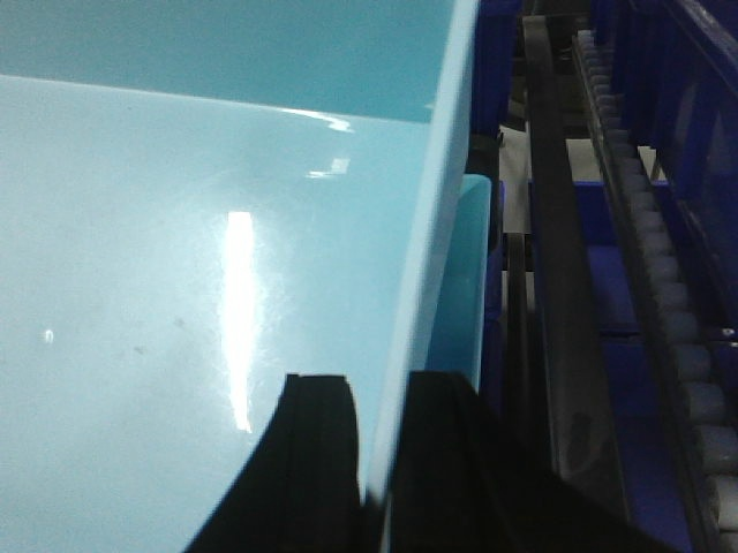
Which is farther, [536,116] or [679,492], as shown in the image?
[536,116]

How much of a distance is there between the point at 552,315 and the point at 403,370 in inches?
13.01

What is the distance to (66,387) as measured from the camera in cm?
21.1

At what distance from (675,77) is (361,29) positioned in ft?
1.331

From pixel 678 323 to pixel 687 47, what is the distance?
0.735 feet

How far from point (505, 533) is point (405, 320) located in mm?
52

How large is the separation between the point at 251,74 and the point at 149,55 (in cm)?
4.0

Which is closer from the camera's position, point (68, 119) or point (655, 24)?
point (68, 119)

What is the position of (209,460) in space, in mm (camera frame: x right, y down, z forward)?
(-55, 70, 197)

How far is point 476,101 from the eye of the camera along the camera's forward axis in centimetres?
56.0

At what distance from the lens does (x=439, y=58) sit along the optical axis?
0.221 m

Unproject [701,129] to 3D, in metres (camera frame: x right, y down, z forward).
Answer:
(0.270, -0.105, 0.466)

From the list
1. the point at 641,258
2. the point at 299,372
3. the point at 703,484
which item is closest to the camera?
the point at 299,372

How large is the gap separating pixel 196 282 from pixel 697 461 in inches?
13.12

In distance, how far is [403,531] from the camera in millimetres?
71

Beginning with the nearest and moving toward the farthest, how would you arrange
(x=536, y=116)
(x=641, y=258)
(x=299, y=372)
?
1. (x=299, y=372)
2. (x=641, y=258)
3. (x=536, y=116)

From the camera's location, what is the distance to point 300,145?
0.758ft

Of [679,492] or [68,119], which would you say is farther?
[679,492]

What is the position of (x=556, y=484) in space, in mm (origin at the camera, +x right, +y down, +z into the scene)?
(25, 30, 75)

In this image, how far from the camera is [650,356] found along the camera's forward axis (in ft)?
1.475

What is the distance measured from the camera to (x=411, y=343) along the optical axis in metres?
0.111

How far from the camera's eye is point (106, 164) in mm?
231

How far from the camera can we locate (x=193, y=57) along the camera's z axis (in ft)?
0.738
